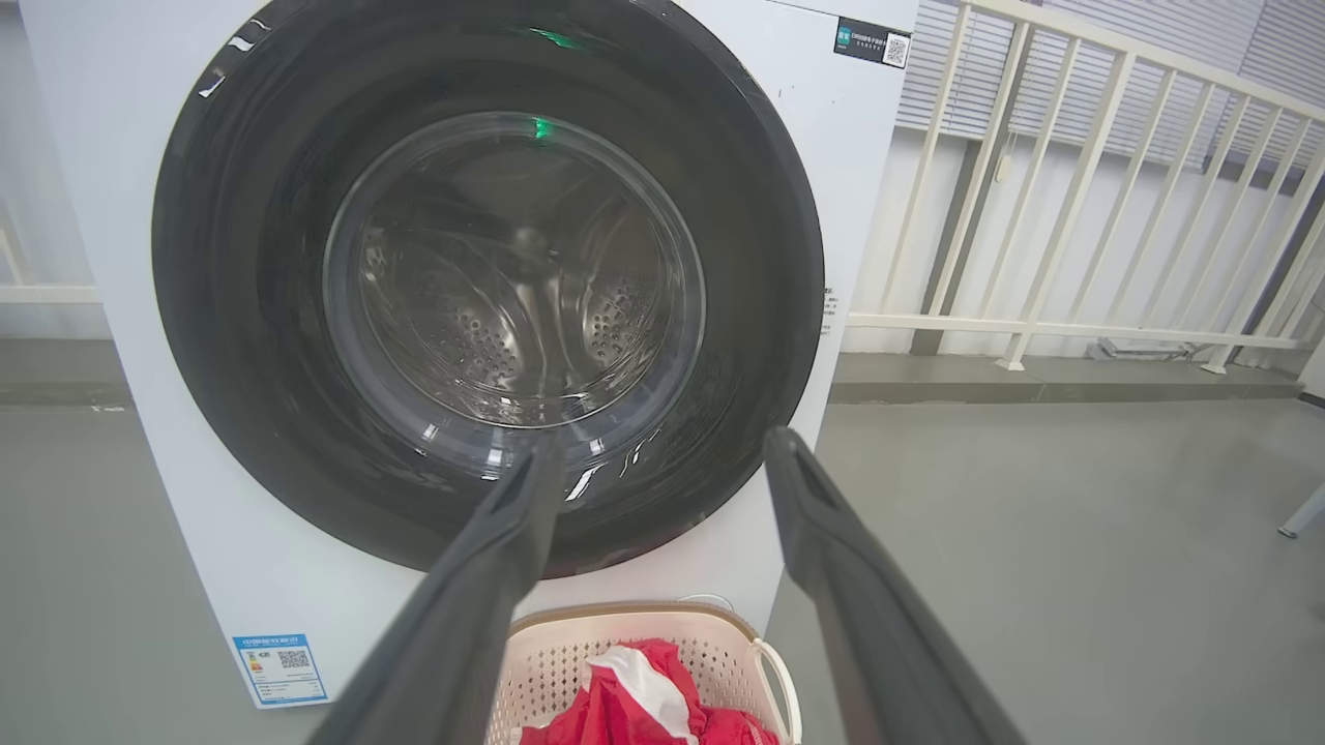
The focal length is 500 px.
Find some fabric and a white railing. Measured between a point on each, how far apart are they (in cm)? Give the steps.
Fabric: pixel (637, 707), depth ≈ 43.5 cm
White railing: pixel (1166, 282), depth ≈ 157.9 cm
Offset across the image ≈ 180.2 cm
Depth offset = 157.9 − 43.5 = 114.4 cm
Straight-line distance = √(offset across the image² + depth offset²) = √(180.2² + 114.4²) = 213.4 cm
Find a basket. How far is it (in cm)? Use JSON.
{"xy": [567, 634], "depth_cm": 54.1}
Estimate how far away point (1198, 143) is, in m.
1.423
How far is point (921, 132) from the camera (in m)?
1.333
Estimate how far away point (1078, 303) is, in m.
1.567
